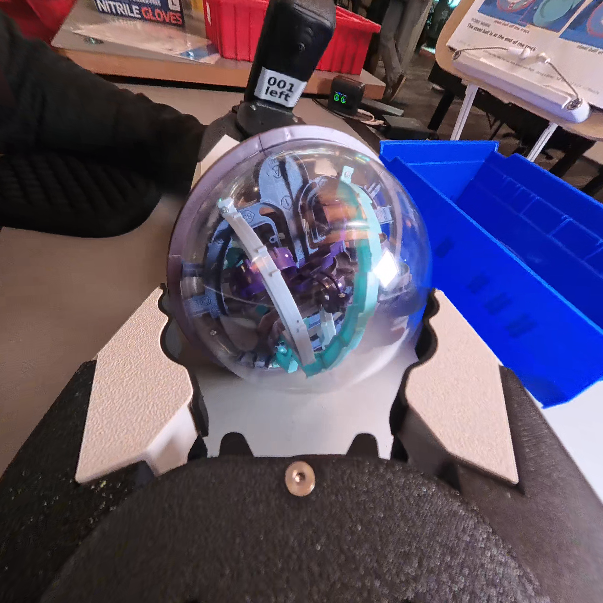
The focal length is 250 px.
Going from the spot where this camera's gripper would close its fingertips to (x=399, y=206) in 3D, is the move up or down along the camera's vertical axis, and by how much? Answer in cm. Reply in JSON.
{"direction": "up", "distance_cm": 3.4}

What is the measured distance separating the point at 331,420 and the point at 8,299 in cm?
28.9

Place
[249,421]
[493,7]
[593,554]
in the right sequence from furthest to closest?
[493,7] > [249,421] > [593,554]

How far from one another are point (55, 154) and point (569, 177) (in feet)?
12.70

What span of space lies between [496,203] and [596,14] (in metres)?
0.21

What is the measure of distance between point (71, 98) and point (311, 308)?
37.8 centimetres

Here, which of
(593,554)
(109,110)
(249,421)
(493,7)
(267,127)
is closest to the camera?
(593,554)

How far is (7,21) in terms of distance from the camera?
25.5 cm

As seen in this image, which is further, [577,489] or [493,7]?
[493,7]

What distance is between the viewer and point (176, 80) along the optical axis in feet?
1.79

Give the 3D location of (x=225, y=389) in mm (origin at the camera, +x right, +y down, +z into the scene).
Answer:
(-60, 70, 199)

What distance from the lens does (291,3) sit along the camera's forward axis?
6.28 inches

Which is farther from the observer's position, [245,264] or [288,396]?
[288,396]

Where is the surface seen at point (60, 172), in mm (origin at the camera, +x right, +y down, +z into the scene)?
(-279, -149, 293)

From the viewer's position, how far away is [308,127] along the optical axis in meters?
0.13

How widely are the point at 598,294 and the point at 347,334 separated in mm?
369

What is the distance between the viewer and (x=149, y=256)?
266mm

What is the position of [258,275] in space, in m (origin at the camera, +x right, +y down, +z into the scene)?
(-0.021, -0.012, 0.122)

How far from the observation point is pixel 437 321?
0.324 ft

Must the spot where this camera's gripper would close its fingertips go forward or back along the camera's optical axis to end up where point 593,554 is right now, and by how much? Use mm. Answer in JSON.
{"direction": "back", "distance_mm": 109}

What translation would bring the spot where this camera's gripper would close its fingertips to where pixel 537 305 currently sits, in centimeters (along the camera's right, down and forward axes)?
(17.5, 1.8, 3.5)

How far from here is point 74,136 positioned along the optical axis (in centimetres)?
29.6

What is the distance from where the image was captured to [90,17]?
2.045 ft

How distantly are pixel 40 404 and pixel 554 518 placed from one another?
0.26m

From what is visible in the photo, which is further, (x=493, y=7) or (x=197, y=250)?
(x=493, y=7)

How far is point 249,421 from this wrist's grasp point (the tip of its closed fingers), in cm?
11.7

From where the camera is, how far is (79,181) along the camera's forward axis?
0.955 feet
